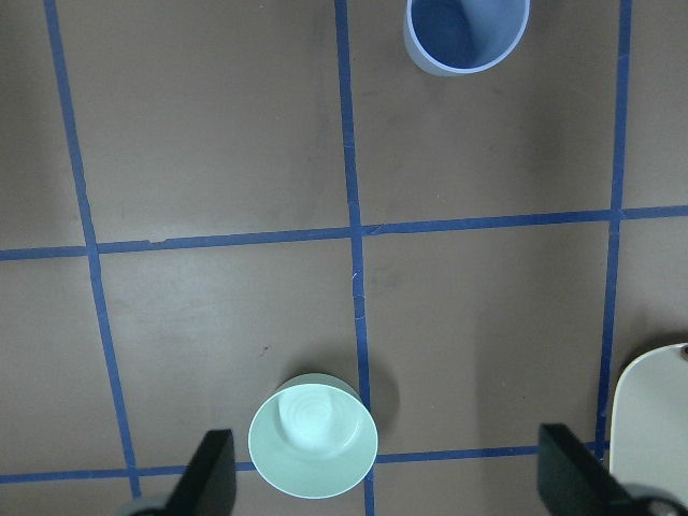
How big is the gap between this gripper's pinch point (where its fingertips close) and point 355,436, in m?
0.36

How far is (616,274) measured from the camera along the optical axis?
467mm

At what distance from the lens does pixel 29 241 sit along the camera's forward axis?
461 mm

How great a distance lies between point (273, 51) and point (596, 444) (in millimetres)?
491

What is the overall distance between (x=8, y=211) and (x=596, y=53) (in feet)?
1.76

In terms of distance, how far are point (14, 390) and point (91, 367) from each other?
0.281 feet

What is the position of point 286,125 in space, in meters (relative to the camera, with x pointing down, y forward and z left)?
(-0.116, 0.436, 0.052)

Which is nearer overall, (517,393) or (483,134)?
(483,134)

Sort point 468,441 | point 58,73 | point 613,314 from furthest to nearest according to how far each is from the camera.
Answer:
point 468,441 > point 613,314 > point 58,73

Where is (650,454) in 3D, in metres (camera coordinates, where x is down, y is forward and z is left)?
(0.200, 0.506, -0.310)

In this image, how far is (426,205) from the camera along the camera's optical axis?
1.486ft

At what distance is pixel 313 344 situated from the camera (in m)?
0.48

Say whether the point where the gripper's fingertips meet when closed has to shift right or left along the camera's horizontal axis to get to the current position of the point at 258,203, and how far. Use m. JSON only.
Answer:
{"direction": "left", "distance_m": 0.091}

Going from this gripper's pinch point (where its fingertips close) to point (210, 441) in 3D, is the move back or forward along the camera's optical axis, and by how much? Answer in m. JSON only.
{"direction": "back", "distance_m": 0.024}

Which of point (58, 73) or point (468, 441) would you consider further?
point (468, 441)

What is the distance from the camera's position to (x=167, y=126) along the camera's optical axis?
1.432 feet

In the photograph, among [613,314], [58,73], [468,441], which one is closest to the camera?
[58,73]

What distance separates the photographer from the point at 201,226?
18.02 inches

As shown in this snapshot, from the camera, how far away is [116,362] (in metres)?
0.49

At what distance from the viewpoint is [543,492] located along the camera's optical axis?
14.2 cm

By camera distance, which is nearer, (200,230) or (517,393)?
(200,230)

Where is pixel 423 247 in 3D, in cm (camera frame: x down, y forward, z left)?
(-1.0, 46.2, -7.1)

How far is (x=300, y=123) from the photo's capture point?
43.6 cm

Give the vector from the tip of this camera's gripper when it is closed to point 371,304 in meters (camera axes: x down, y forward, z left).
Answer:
(-0.013, 0.315, -0.012)

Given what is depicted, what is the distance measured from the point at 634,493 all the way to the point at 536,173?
0.35m

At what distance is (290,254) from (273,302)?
5.0 centimetres

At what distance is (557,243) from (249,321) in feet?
0.97
